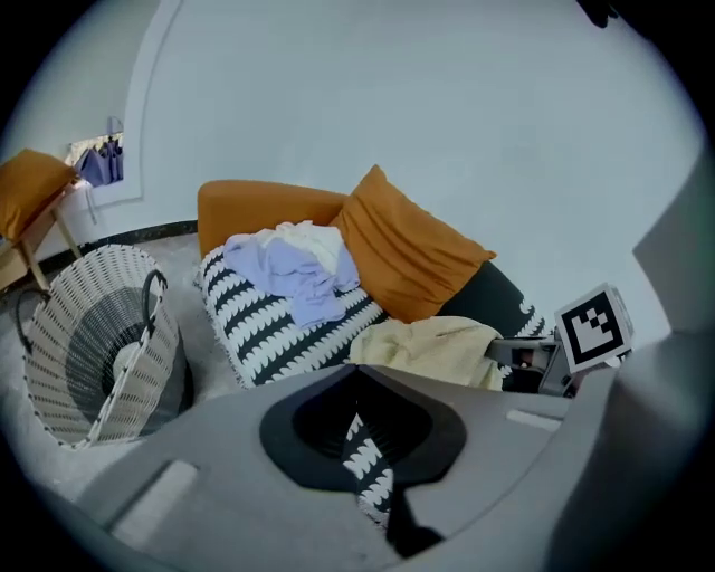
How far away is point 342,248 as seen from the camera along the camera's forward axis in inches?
19.58

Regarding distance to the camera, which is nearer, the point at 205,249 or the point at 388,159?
the point at 205,249

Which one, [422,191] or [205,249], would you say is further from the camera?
[422,191]

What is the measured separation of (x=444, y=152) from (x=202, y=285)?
36.22 inches

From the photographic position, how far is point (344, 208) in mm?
583

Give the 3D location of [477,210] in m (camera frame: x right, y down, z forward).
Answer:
(0.442, -0.265, 0.506)

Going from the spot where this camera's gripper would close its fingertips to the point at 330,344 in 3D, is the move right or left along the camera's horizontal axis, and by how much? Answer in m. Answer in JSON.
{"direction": "left", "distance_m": 0.062}

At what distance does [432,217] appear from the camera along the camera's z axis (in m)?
0.491

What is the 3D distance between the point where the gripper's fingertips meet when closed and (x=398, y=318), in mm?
397

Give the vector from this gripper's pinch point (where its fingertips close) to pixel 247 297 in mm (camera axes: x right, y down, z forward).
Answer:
(-250, -21, 230)

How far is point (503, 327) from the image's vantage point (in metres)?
0.464

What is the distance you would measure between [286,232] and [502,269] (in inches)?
29.39

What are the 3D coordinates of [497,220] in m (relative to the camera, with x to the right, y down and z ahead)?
(0.501, -0.222, 0.472)

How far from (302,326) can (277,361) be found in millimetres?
87

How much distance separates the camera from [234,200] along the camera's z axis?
355 mm

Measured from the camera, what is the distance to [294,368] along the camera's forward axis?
0.281 m

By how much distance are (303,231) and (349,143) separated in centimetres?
62.4

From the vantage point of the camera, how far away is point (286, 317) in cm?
34.5

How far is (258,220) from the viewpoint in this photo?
44.0 centimetres

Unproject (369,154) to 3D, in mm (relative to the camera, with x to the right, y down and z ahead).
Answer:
(66, -620, 695)

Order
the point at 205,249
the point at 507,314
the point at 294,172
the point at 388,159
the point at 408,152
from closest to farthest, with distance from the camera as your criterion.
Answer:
the point at 205,249
the point at 507,314
the point at 408,152
the point at 388,159
the point at 294,172

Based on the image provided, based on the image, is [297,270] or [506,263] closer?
[297,270]

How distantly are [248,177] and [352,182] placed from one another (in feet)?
2.208

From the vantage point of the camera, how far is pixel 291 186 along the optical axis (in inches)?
19.57

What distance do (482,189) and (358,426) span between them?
0.773 m

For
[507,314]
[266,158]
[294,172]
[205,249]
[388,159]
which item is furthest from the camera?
[294,172]

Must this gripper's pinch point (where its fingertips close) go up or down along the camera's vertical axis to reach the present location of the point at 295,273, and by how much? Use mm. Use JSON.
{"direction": "up", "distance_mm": 80}
